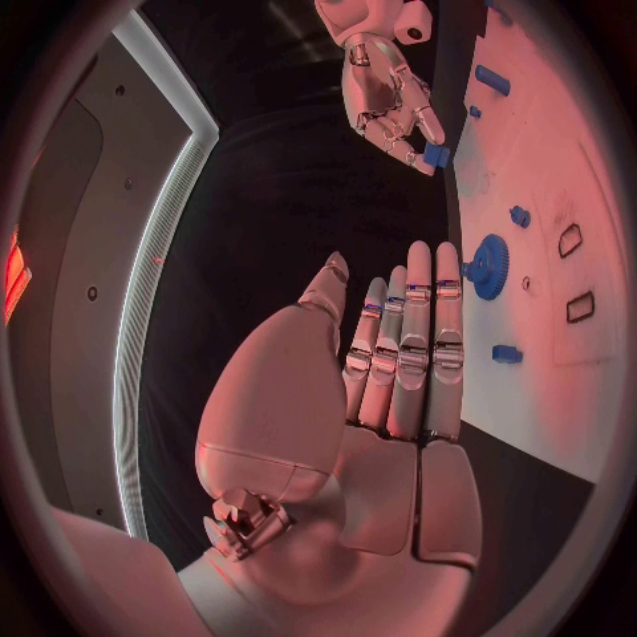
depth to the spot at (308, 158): 723mm
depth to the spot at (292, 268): 680mm
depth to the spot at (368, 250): 617mm
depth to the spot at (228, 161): 876mm
